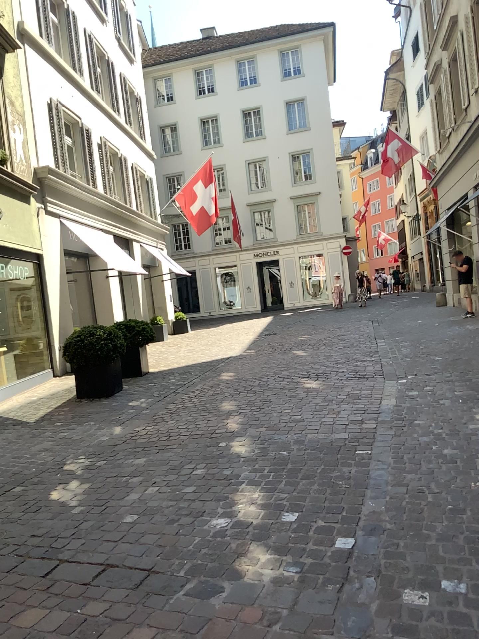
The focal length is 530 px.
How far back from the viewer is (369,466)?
3525 millimetres

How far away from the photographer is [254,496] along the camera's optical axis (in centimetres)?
323

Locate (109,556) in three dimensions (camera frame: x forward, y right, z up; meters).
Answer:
(2.69, -0.67, -1.22)

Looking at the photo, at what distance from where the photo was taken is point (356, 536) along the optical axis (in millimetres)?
2605

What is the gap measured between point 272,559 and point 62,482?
2.12m

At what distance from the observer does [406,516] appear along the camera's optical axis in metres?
2.77

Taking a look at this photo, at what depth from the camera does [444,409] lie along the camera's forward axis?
4.69m

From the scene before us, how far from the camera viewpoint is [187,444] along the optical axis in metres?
4.52

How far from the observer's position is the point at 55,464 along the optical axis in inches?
176

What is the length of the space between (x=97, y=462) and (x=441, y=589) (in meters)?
3.01

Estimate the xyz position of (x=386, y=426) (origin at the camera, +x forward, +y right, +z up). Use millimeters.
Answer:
(4371, 1211, -904)

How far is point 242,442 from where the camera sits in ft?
14.5

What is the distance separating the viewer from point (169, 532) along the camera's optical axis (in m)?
2.88

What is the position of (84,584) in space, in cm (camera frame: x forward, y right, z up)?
(246, -72, -124)

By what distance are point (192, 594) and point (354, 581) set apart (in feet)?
2.28
